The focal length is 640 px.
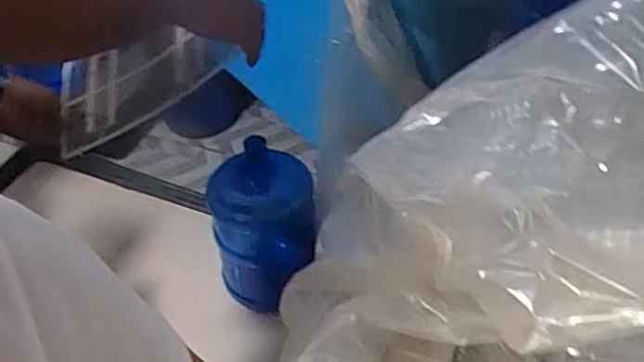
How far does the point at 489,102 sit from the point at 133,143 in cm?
158.9

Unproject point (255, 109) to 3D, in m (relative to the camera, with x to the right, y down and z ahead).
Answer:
(-0.253, -0.275, 2.442)

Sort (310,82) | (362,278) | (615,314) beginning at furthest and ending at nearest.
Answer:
(310,82) > (362,278) > (615,314)

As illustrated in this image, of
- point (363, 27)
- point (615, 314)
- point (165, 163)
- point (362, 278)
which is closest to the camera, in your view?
point (615, 314)

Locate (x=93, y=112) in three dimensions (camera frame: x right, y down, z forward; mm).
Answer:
(-368, -110, 1029)

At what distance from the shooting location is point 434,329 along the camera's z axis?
21.64 inches

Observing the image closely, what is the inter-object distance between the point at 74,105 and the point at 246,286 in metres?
0.781

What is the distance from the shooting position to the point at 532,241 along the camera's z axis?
46.4cm

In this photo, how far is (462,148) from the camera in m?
0.652

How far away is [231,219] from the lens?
1.515 m

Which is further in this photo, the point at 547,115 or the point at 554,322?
the point at 547,115

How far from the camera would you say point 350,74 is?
1.355 metres

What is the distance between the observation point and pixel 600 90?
2.103ft

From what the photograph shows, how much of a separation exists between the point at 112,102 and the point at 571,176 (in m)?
0.713

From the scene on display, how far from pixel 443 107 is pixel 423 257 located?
0.715ft

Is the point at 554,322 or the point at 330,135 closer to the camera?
the point at 554,322

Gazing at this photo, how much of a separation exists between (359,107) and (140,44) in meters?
0.589

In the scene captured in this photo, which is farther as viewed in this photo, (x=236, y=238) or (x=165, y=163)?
(x=165, y=163)

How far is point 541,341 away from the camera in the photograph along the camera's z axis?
0.462m

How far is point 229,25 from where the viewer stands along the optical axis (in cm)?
70.6

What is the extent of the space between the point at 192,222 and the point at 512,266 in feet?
5.518

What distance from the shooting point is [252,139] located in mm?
1441

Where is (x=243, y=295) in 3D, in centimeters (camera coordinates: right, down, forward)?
(-21.0, 30.7, 171.0)
